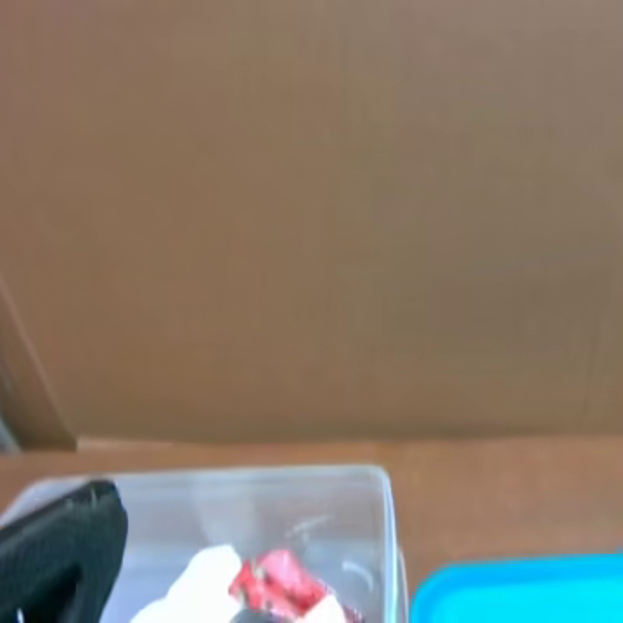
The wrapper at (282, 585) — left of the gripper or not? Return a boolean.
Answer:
True
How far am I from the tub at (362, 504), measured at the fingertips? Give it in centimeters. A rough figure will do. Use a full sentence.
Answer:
The gap from the gripper tips to the tub at (362, 504) is around 42 centimeters.
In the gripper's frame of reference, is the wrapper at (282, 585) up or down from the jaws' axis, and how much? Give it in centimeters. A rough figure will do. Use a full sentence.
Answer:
The TCP, moving up or down in the gripper frame to center on the wrapper at (282, 585), needs to go 33 centimeters down.
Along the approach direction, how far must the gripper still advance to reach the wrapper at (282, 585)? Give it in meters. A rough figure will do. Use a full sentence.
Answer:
Ignoring sideways offset, the wrapper at (282, 585) is ahead of the fingertips along the gripper's axis by 0.24 meters.
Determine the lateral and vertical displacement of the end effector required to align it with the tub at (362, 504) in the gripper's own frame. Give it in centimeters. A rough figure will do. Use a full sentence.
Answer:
The alignment correction needed for the tub at (362, 504) in the gripper's frame is 3 centimeters left and 30 centimeters down.
